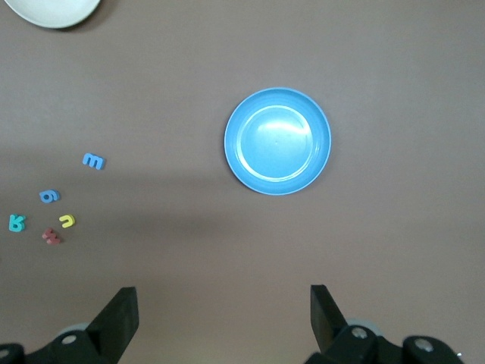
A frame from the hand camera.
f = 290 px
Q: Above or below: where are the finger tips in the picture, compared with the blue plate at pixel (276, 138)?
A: below
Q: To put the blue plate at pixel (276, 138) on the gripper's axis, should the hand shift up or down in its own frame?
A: up
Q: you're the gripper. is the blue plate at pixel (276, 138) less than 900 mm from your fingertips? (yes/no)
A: yes
